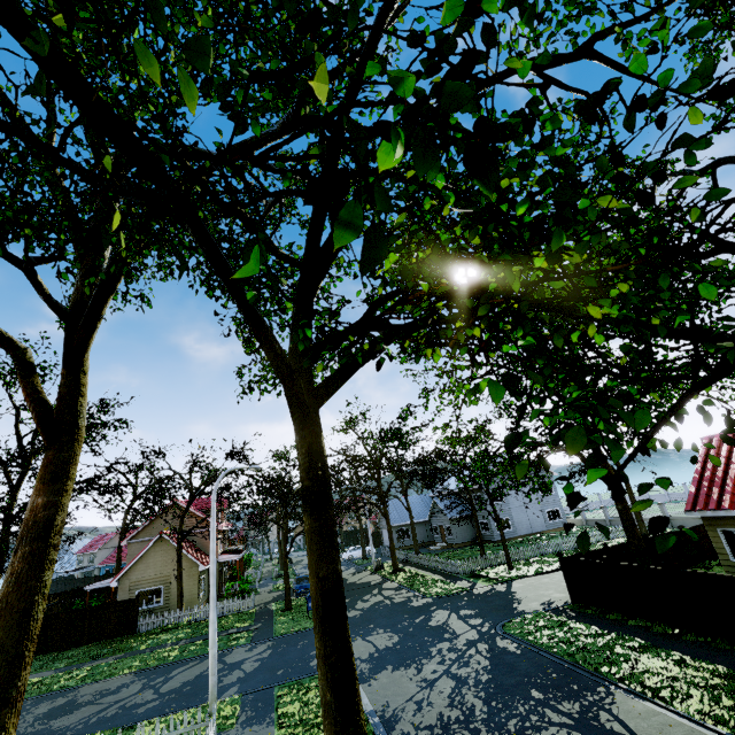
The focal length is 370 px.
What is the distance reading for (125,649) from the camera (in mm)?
22938

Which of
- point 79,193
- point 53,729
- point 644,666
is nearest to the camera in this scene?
point 79,193

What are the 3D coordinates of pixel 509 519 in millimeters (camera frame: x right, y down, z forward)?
(16209, 17391, 42000)

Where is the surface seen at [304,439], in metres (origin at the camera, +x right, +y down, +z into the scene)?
(-1.14, 1.31, 6.70)

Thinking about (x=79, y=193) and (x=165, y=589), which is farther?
(x=165, y=589)

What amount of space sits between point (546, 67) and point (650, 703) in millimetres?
17124

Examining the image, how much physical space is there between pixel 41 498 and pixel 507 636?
707 inches

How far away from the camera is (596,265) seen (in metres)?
9.11

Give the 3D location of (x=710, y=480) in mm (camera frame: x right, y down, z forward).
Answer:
(16805, 5545, 18016)

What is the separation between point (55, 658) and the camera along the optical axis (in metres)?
22.9

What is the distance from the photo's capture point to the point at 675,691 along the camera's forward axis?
10.2m

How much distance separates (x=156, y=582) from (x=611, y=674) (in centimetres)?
3232

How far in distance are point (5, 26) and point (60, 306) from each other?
456 inches

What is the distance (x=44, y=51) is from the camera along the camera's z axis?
6.18 ft

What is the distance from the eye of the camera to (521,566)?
27.9 m

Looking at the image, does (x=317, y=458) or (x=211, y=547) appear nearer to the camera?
(x=317, y=458)

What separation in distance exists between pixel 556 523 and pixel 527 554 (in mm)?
15662

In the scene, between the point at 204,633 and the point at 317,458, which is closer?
the point at 317,458

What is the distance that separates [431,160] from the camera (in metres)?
1.43

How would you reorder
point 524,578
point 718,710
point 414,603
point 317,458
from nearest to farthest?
point 317,458, point 718,710, point 414,603, point 524,578

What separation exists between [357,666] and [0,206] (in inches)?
752

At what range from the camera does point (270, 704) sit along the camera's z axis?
13133 millimetres

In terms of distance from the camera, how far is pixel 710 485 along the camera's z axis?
17.9m
